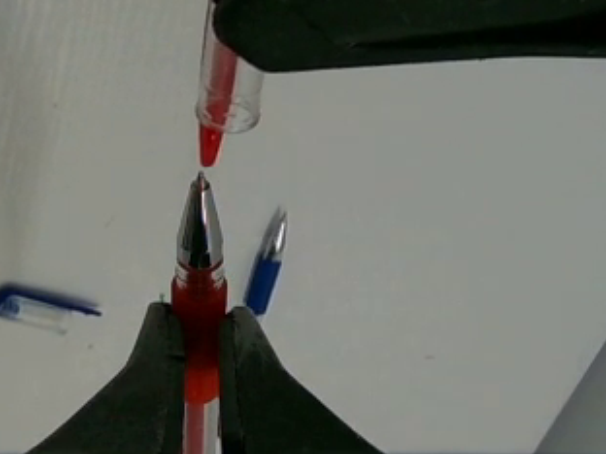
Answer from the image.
Input: Next: pixel (202, 227) or pixel (375, 435), which is closer to the camera?
Output: pixel (202, 227)
Input: Which is further off, pixel (208, 101) or pixel (525, 214)?
Output: pixel (525, 214)
Input: how much deeper in the frame is pixel (125, 8) than pixel (191, 208)
[millimeters]
Output: 128 mm
Input: Can you tell if pixel (169, 264) is more than 700 mm away from the camera?
Output: no
